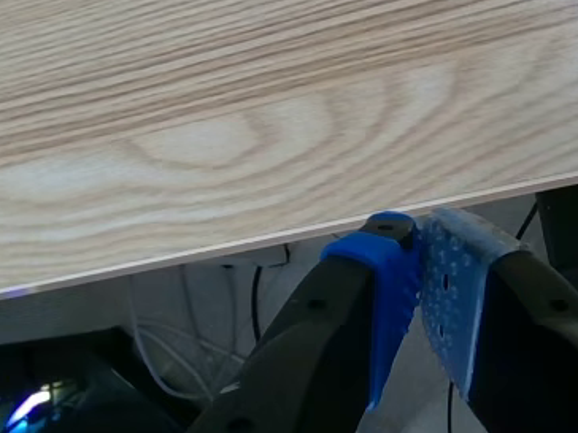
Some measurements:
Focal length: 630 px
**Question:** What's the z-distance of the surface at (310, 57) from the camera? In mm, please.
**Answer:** around 163 mm

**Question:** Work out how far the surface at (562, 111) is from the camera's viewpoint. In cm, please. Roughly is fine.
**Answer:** around 14 cm

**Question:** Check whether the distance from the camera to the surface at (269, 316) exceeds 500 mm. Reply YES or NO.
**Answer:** YES

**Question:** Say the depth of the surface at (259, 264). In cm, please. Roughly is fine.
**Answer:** around 94 cm

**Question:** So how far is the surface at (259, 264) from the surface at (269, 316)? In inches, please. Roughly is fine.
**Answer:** around 3 in

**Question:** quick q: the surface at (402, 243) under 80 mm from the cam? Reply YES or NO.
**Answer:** NO

